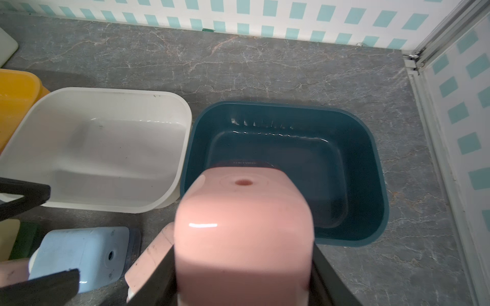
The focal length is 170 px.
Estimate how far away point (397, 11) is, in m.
0.35
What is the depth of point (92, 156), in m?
0.29
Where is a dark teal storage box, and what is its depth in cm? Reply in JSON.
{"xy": [371, 169], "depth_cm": 22.2}
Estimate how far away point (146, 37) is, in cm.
40.6
